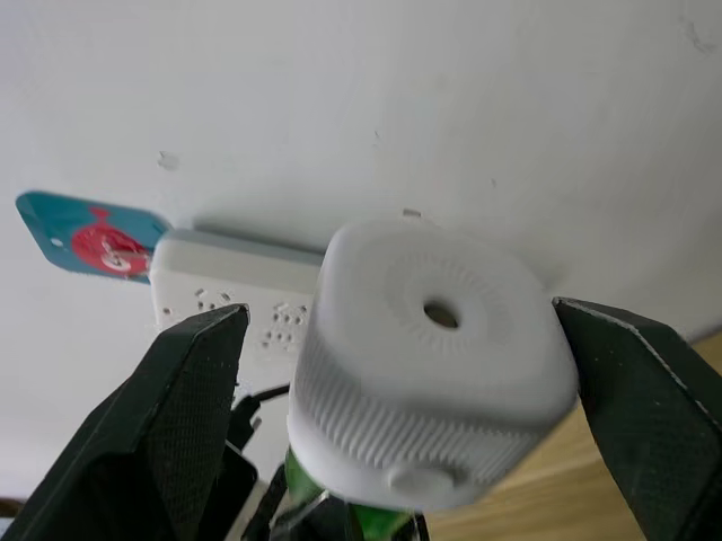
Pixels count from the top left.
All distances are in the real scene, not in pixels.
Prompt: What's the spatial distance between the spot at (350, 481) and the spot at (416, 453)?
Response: 1.5 cm

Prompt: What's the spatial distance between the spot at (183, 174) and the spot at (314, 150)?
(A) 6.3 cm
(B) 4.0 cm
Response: A

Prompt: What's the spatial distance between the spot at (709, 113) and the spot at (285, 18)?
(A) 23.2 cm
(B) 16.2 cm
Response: B

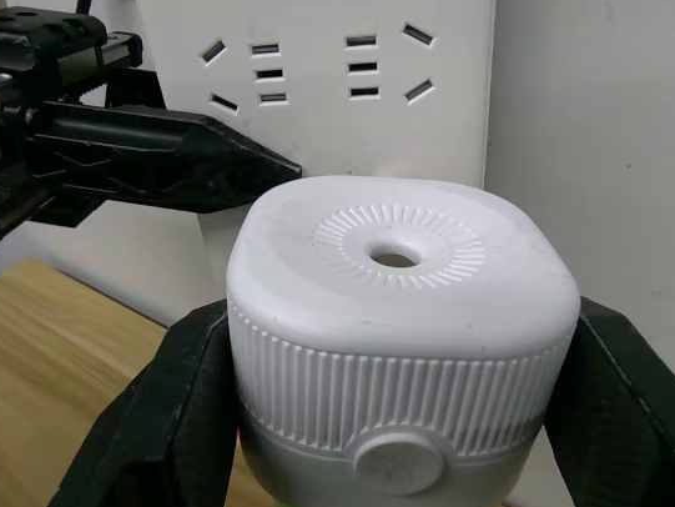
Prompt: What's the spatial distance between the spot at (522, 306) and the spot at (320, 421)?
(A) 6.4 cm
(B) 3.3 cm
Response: B

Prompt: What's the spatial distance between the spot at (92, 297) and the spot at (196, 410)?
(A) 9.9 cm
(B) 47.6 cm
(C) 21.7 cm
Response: B

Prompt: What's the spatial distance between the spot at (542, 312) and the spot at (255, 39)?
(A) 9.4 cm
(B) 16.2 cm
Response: A

